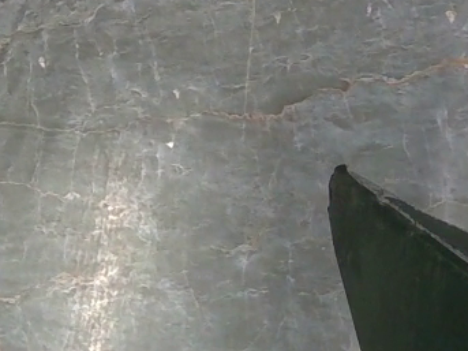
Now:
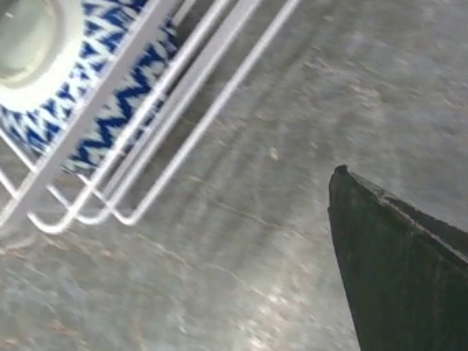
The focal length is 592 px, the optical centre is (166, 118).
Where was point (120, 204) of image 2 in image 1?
out of view
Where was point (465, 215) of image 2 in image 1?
[215, 78]
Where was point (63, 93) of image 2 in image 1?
out of view
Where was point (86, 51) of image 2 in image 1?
out of view
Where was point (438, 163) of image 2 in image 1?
[186, 38]
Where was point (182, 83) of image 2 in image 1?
out of view
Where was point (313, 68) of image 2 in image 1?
out of view
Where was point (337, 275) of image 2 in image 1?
[120, 159]
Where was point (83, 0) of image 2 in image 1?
out of view
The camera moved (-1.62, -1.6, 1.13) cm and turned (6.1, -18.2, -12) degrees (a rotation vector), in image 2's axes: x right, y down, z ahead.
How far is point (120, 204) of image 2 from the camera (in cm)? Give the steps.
In image 1: out of view, so can't triangulate
Estimated depth ≈ 33.1 cm
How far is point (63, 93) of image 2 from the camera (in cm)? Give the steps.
In image 1: out of view, so can't triangulate
Estimated depth ≈ 28.7 cm
